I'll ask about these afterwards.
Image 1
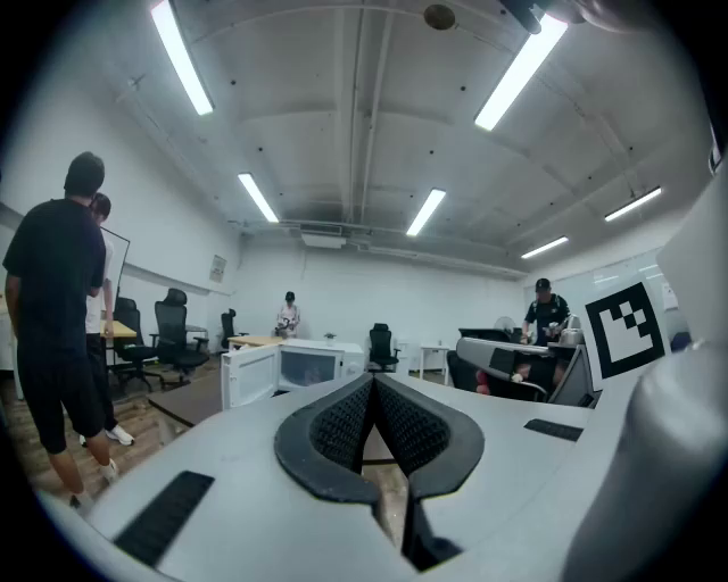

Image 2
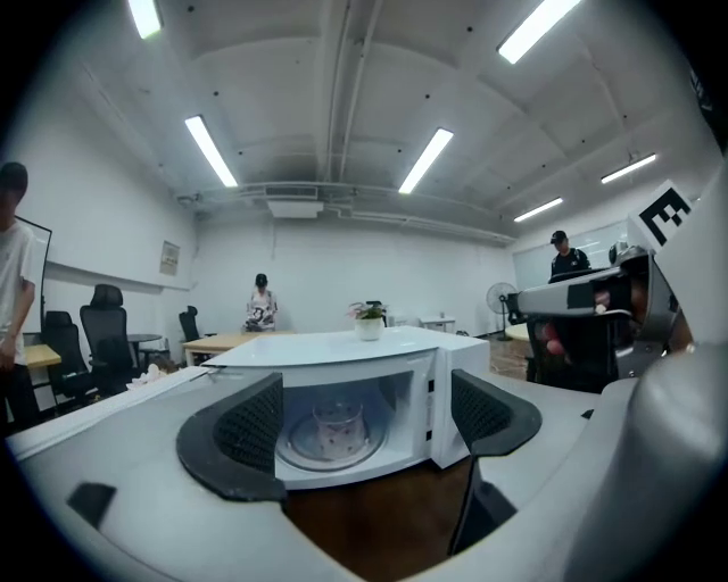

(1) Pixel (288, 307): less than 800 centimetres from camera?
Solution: yes
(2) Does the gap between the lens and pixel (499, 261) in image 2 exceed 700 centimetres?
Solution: no
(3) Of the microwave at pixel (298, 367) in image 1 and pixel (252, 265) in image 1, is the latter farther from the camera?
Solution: yes
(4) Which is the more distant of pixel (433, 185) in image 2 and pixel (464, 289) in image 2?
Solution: pixel (464, 289) in image 2
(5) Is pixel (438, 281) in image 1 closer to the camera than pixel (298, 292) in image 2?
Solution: no
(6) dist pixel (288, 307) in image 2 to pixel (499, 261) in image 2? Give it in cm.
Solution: 592 centimetres
